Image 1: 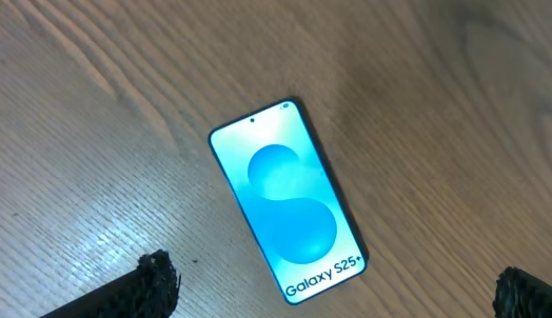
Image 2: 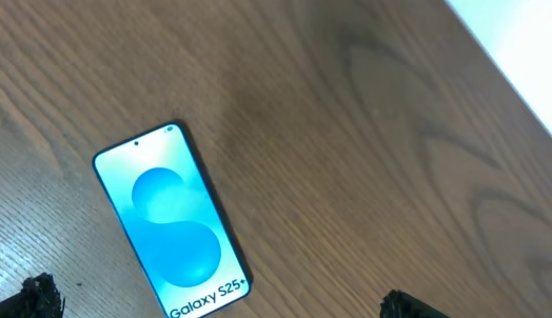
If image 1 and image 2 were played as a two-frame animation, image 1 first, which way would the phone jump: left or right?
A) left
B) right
A
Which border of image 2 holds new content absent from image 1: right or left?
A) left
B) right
B
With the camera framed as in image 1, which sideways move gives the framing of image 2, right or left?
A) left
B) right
B
